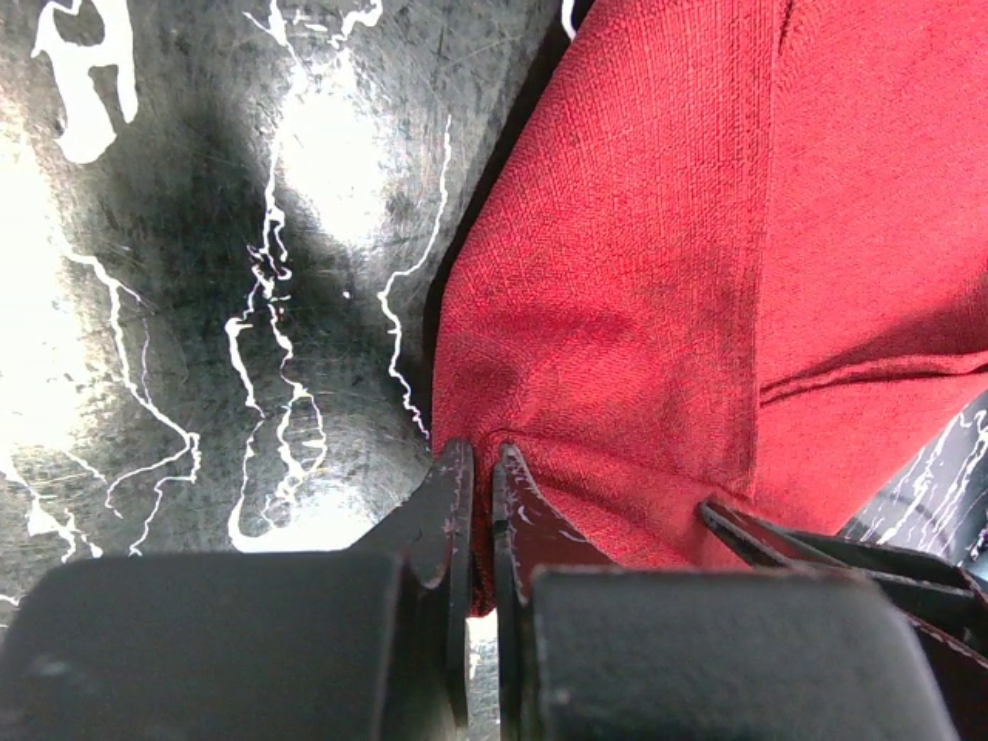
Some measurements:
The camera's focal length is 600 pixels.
How far does the cloth located at (x=718, y=286) lie from the point of view of this shot? Answer in a sentence.
=> The cloth located at (x=718, y=286) appears at a camera distance of 6.9 inches.
aligned with the cloth located at (x=718, y=286) within 1.1 inches? Write 1 for yes and 0 for no.
=> 0
